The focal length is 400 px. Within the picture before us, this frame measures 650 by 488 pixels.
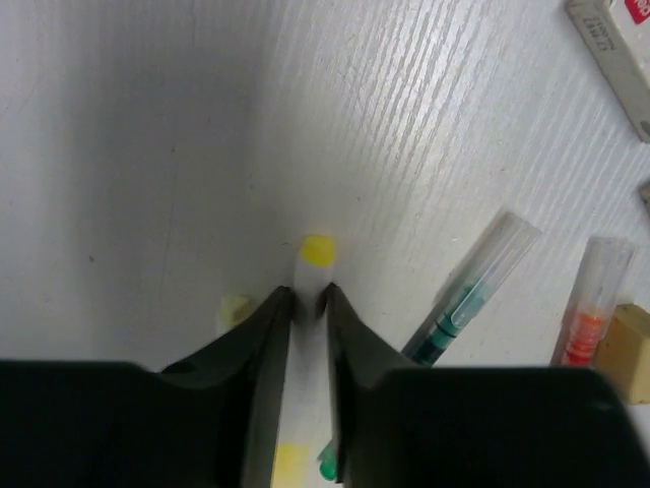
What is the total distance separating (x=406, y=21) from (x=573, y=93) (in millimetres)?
58

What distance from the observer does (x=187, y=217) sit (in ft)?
0.443

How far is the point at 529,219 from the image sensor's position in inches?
5.59

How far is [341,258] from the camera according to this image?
0.145m

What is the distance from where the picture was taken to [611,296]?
0.502 feet

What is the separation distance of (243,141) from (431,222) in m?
0.069

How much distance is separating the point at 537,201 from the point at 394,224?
0.051 m

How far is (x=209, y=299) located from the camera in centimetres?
14.9

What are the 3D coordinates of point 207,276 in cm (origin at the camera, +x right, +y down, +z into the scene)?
(-4.3, 0.9, 14.5)

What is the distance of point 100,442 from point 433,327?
0.136m

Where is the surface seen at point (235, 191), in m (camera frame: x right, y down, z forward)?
(-0.030, -0.019, 0.132)

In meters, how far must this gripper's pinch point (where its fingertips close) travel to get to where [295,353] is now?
0.027

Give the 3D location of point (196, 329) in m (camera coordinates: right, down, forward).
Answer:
(-0.050, 0.031, 0.154)

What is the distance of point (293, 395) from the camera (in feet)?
0.554

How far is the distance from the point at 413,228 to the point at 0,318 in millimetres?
157

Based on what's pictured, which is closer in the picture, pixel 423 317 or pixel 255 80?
pixel 255 80

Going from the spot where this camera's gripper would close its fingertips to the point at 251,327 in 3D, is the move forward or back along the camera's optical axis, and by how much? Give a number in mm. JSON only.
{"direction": "back", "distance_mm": 46}

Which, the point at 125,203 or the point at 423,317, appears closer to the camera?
the point at 125,203

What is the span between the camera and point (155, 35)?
113mm

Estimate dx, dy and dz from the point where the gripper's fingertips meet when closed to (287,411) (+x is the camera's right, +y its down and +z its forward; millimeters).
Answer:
(-10, 53, 23)

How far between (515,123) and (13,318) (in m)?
0.192

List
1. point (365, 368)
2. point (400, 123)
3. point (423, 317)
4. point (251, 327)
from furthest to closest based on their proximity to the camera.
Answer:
1. point (423, 317)
2. point (400, 123)
3. point (251, 327)
4. point (365, 368)

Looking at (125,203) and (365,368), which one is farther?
(125,203)

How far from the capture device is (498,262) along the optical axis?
148 millimetres

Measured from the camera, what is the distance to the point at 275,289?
0.472 ft

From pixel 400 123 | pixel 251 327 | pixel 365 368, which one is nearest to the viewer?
pixel 365 368

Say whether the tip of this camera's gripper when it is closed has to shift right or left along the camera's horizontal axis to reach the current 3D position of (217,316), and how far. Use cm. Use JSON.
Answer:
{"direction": "left", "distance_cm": 3.5}
